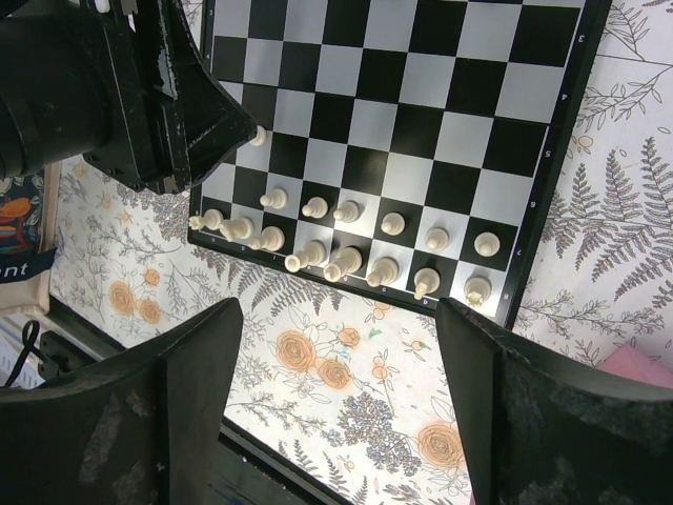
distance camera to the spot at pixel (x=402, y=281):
30.4 centimetres
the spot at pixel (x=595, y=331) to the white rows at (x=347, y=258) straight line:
17.7 centimetres
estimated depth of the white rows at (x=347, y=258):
30.5 centimetres
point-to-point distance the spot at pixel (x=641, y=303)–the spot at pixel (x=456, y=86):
18.4 centimetres
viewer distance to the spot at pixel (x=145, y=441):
7.8 centimetres
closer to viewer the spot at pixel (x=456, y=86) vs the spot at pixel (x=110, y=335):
the spot at pixel (x=456, y=86)
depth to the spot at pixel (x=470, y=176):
27.1 centimetres
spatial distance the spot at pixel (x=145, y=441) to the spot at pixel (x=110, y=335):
45.7 centimetres
